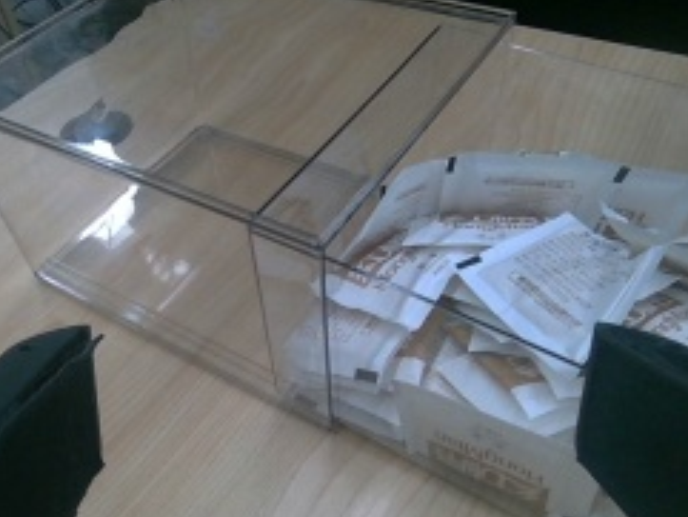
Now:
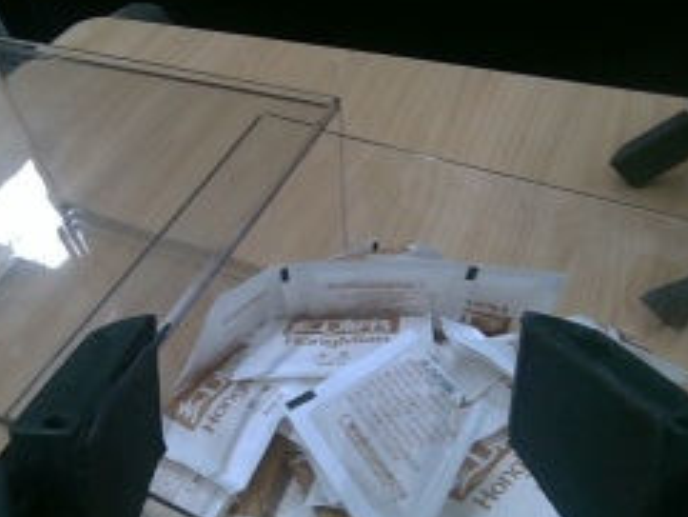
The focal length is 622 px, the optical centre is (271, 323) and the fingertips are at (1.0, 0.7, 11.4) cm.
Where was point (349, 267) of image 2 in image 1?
[512, 160]
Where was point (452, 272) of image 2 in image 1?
[602, 174]
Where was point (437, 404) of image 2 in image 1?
[602, 262]
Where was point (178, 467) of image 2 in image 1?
[354, 313]
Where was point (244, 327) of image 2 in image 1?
[404, 213]
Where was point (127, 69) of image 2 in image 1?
out of view
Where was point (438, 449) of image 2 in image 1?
[608, 291]
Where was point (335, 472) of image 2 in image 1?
[507, 313]
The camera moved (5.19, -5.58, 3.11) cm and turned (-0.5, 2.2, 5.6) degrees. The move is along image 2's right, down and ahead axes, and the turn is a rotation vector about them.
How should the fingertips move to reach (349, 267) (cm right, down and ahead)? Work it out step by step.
In image 1: (512, 160)
Lens distortion: small
With the camera's turn undone = (512, 160) rotated by (0.5, -2.2, -5.6) degrees = (468, 135)
Parallax in y = 135 − 267 = -132 px
Pixels from centre = 135 − 323 = -188 px
Depth = (focal length × move down − pixels from centre × move ahead) / parallax = (622 × (-5.58) − (-188) × 3.11) / (-132) = (-3470.76 − (-584.68)) / (-132) = -2886.08 / (-132) = 21.9 cm
Right of the camera = (x − centre x) × depth / focal length = (349 − 271) × 21.9 / 622 = 2.7 cm
Down from the camera = (y − centre y) × depth / focal length = (267 − 323) × 21.9 / 622 = -2.0 cm
Offset = (right, down, depth) − fingertips = (2.7, -2.0, 21.9) − (1.0, 0.7, 11.4) = (1.7, -2.7, 10.5) cm
If I closed now, would that point be between the fingertips? no
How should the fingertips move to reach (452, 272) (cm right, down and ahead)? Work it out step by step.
In image 1: (602, 174)
Lens distortion: small
With the camera's turn undone = (602, 174) rotated by (0.5, -2.2, -5.6) degrees = (557, 141)
Parallax in y = 141 − 272 = -131 px
Pixels from centre = 141 − 323 = -182 px
Depth = (focal length × move down − pixels from centre × move ahead) / parallax = (622 × (-5.58) − (-182) × 3.11) / (-131) = (-3470.76 − (-566.02)) / (-131) = -2904.74 / (-131) = 22.2 cm
Right of the camera = (x − centre x) × depth / focal length = (452 − 271) × 22.2 / 622 = 6.5 cm
Down from the camera = (y − centre y) × depth / focal length = (272 − 323) × 22.2 / 622 = -1.8 cm
Offset = (right, down, depth) − fingertips = (6.5, -1.8, 22.2) − (1.0, 0.7, 11.4) = (5.5, -2.5, 10.8) cm
If I closed now, would that point be between the fingertips? no
